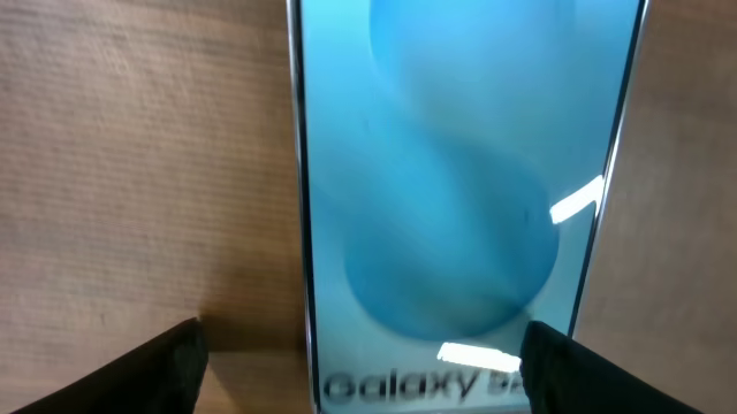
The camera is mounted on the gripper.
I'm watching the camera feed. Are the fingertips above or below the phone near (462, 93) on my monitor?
Below.
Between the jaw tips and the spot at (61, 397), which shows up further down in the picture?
The spot at (61, 397).
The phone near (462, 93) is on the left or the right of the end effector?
Right.
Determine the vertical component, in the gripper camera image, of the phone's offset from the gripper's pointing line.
Up 60 mm.
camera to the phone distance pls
74 mm.
